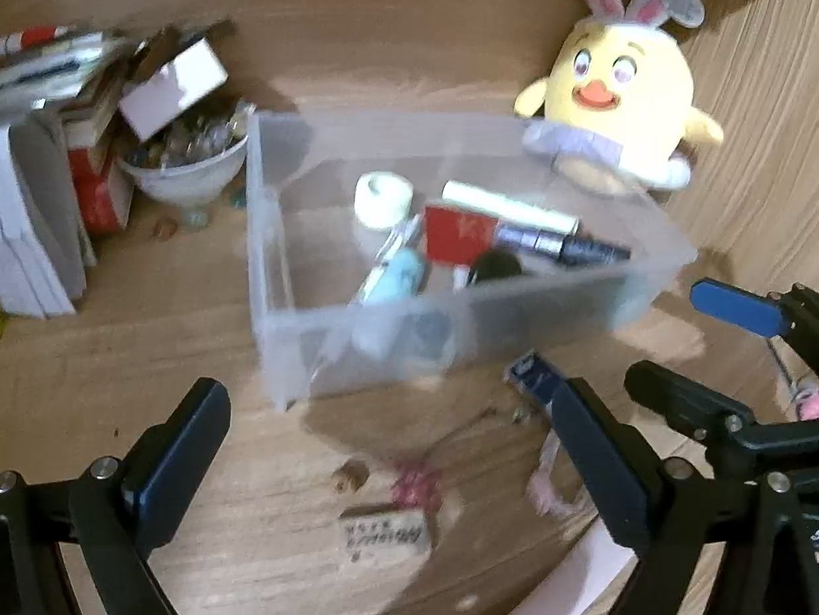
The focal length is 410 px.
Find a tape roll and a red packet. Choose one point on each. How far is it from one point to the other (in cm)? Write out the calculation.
Tape roll: pixel (383, 198), depth: about 26.9 cm
Red packet: pixel (458, 233), depth: about 26.6 cm
Gap across the image: about 5.5 cm
Depth gap = 26.9 - 26.6 = 0.3 cm
Distance = sqrt(gap across the image^2 + depth gap^2) = sqrt(5.5^2 + 0.3^2) = 5.5 cm
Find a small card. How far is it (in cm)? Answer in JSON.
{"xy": [388, 534], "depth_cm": 14.7}
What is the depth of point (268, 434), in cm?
18.2
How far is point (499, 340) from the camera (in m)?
0.207
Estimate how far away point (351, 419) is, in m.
0.195
